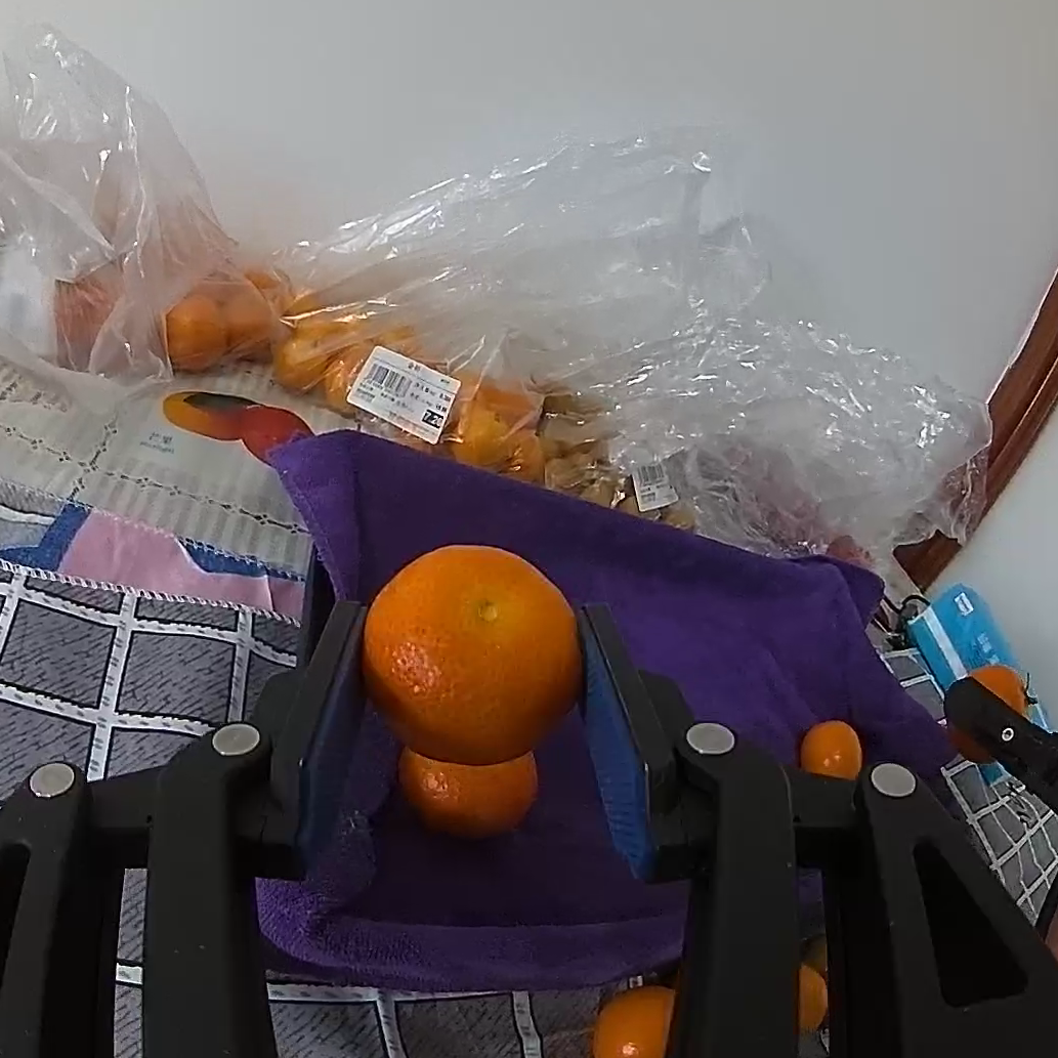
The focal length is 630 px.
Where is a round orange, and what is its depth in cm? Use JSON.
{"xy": [472, 666], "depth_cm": 9.6}
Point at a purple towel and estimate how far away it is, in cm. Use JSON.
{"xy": [763, 642], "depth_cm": 32.5}
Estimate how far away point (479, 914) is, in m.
0.152
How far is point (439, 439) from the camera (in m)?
0.338
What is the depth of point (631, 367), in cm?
38.1
